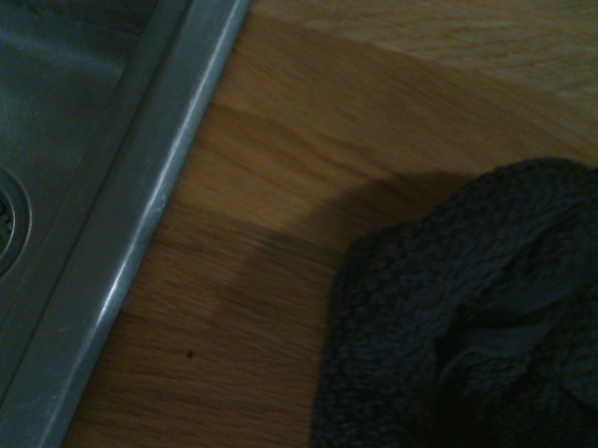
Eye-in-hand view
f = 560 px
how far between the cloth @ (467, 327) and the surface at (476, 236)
1.2 inches.
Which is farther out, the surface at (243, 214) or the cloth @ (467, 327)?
The surface at (243, 214).
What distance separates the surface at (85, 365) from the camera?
8.4 inches.
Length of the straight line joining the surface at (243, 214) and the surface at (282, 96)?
2.1 inches.
